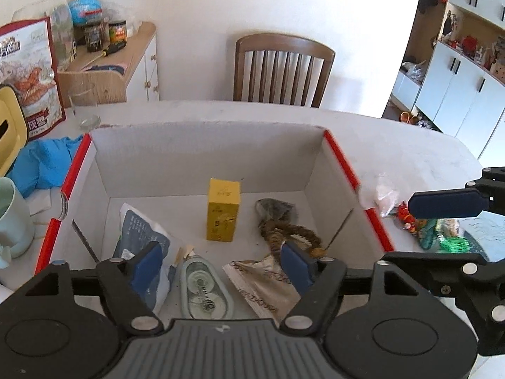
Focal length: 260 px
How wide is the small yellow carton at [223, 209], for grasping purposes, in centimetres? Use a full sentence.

The small yellow carton at [223, 209] is approximately 3.1 cm in width.

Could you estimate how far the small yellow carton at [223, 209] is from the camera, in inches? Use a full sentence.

In this image, the depth of the small yellow carton at [223, 209] is roughly 10.1 in.

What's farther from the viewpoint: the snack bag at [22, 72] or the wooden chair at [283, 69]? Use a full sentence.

Between the snack bag at [22, 72] and the wooden chair at [283, 69], the greater distance from the camera belongs to the wooden chair.

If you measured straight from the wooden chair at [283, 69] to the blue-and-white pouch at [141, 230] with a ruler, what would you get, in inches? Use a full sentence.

The direct distance between the wooden chair at [283, 69] and the blue-and-white pouch at [141, 230] works out to 41.4 in.

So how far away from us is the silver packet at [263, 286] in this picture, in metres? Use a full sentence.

Seen from the camera, the silver packet at [263, 286] lies at a depth of 0.239 m.

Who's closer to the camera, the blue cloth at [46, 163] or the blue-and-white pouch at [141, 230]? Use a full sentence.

Measured from the camera, the closer of the blue cloth at [46, 163] and the blue-and-white pouch at [141, 230] is the blue-and-white pouch.

